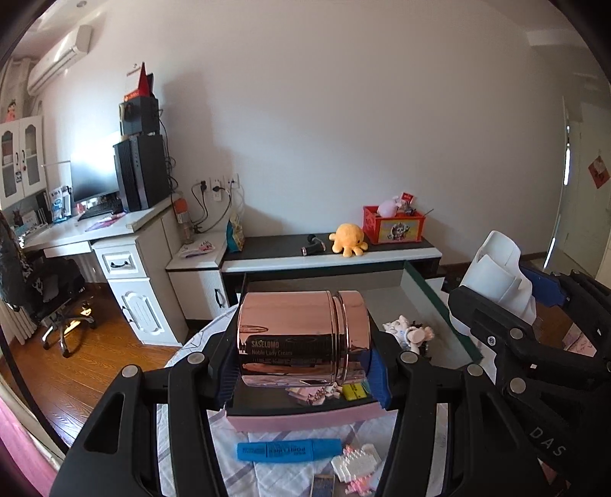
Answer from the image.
I'd like the distance from the camera to the yellow plush octopus located at (347, 237). In cm, please.
Approx. 114.9 centimeters

Of the pink-rimmed tray located at (305, 418) and the surface at (405, 86), which lies nearer to the camera?
The pink-rimmed tray located at (305, 418)

What is the true 3D distance from the pink-rimmed tray located at (305, 418) to the yellow plush octopus located at (347, 237) in cm?
Approx. 102.5 centimeters

Looking at this photo, is the blue highlighter located at (288, 450) farther from the camera than the rose-gold cream jar located at (303, 337)? Yes or no?
Yes

Roughly how far is the surface at (192, 316) from the surface at (405, 86) in the actual scene in cm?
Approx. 185.5 centimeters

So how far is the blue highlighter located at (288, 450) from the rose-gold cream jar located at (303, 337) in cm?
Approx. 17.3 centimeters

Camera-to-surface at (163, 330) range in cm?
Approx. 103.8 centimeters

